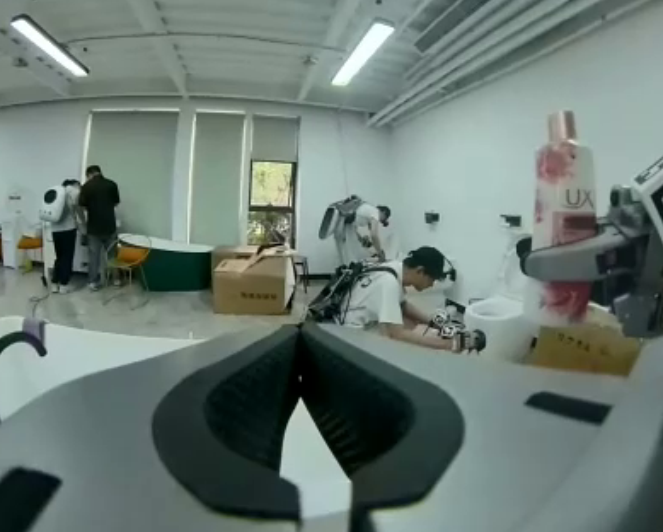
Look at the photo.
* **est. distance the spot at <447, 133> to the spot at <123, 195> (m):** 4.37
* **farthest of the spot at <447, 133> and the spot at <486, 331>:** spot at <447, 133>
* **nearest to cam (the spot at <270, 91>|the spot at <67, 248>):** spot at <67, 248>
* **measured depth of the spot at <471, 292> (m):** 2.60
